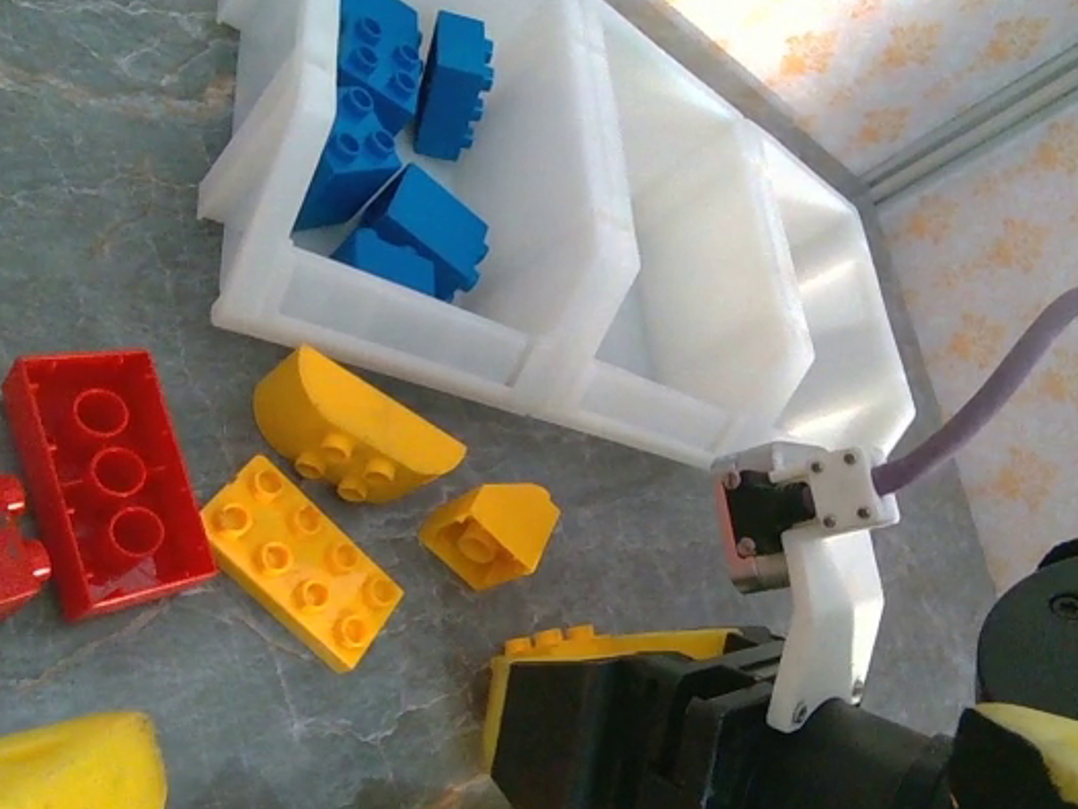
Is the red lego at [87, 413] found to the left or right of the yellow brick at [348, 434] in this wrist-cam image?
Left.

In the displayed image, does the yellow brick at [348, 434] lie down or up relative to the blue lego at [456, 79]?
Down.

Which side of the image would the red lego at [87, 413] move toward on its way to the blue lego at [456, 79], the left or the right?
Right.

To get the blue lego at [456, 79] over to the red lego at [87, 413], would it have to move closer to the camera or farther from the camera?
Closer.

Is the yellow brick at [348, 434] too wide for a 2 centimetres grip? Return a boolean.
True

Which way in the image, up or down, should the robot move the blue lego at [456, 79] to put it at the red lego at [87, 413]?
Down.

